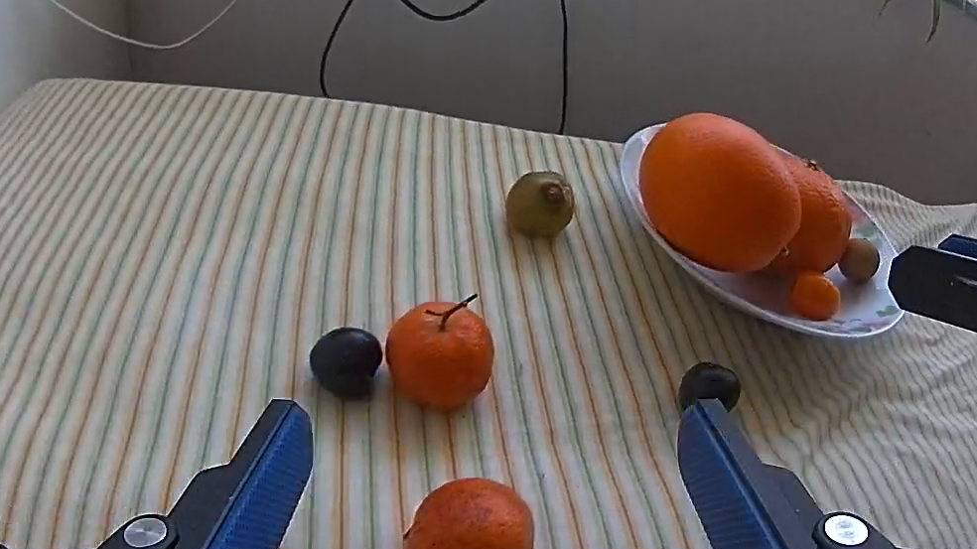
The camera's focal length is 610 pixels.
[request] From where this photo was taken, how far away is the green fruit at (543,199)?
[reply] 28.0 cm
[request] Give your best guess for how wide the green fruit at (543,199) is.
[reply] 3.1 cm
